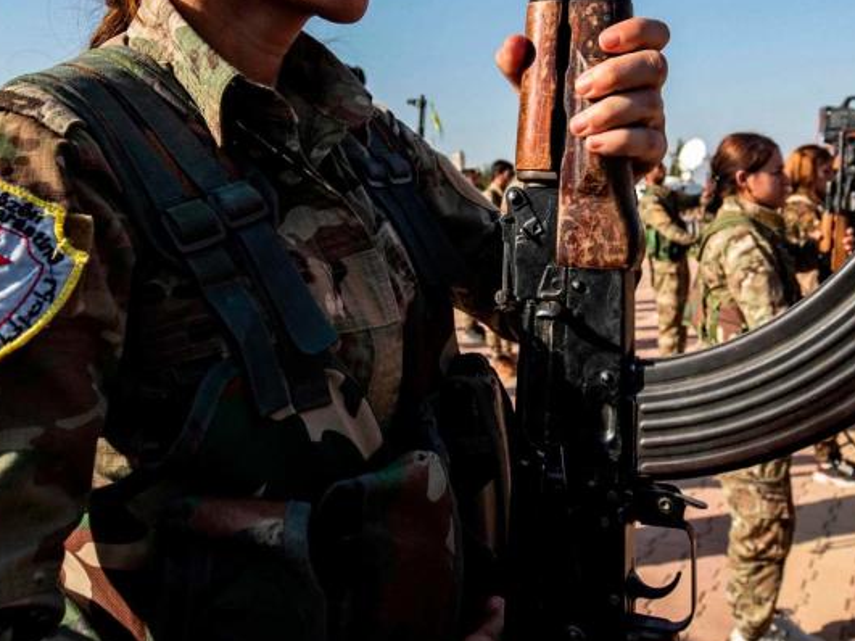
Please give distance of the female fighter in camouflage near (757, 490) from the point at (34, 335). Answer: approx. 2.62 m
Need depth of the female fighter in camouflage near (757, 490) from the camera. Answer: approx. 3.40 m
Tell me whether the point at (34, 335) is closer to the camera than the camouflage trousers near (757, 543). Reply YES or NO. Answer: YES
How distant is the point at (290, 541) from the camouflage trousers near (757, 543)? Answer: approx. 2.42 m
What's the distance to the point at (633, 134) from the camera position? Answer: approx. 1.62 m
